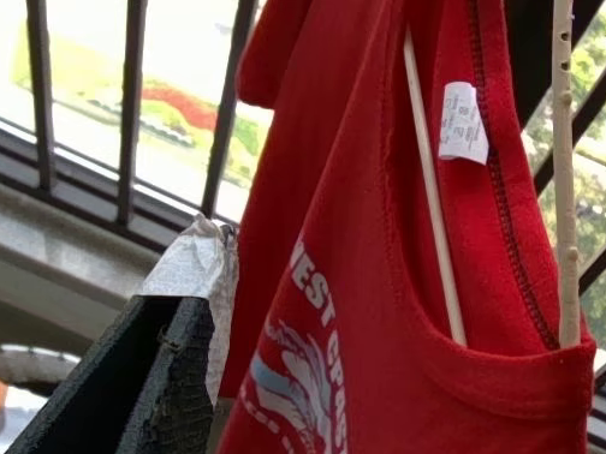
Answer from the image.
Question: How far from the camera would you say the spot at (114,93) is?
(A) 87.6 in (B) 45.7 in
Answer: B

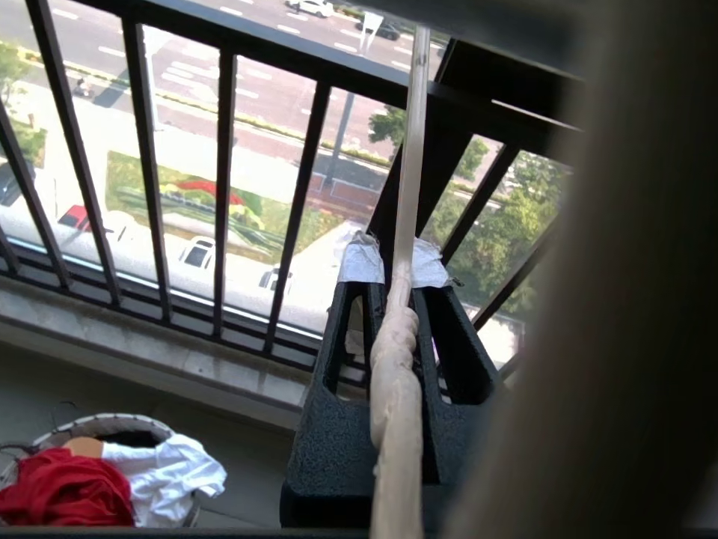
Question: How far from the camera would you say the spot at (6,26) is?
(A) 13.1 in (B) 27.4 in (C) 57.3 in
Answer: B

